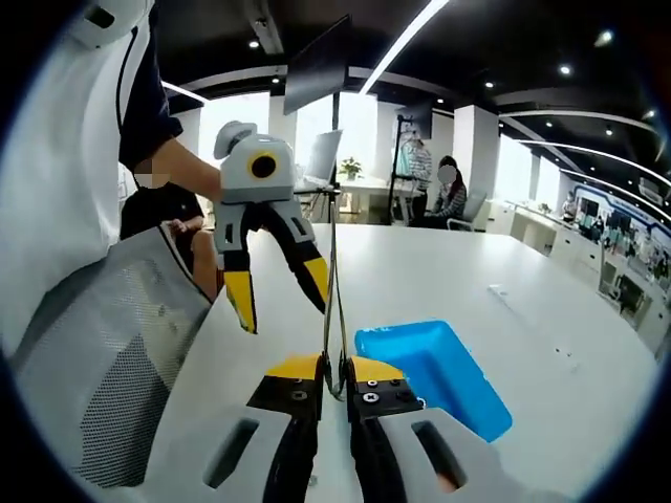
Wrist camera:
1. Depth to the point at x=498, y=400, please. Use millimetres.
132 mm, roughly.
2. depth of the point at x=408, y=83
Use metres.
The point at x=408, y=83 sits about 2.961 m away.
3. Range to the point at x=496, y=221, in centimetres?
The depth is 273.1 cm.
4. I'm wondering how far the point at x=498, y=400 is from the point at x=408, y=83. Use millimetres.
My estimate is 4494 mm.
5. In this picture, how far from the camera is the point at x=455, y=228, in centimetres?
195.7 cm.
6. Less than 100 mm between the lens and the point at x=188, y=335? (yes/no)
no
